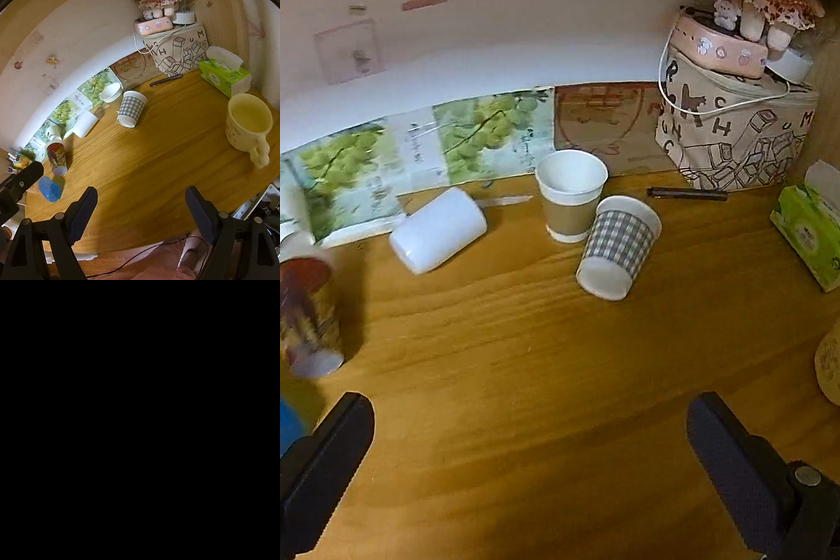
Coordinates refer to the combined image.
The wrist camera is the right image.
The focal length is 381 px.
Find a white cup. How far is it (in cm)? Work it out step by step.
Pixel: (439, 237)
Edge pixels: (422, 206), (455, 256)
Size in the image = sqrt((455 - 422)^2 + (256 - 206)^2) = 60 px
Real size: about 6.3 cm
Depth = focal length * real size / size in the image = 381 * 6.3 / 60 = 40.0 cm
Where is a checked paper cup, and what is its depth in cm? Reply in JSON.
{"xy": [618, 249], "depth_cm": 34.2}
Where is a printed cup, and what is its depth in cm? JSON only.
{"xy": [307, 317], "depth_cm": 30.8}
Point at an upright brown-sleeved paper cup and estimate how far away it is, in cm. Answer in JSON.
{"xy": [569, 197], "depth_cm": 36.0}
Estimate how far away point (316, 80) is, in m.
0.348
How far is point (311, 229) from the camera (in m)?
0.453
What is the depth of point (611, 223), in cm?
35.5
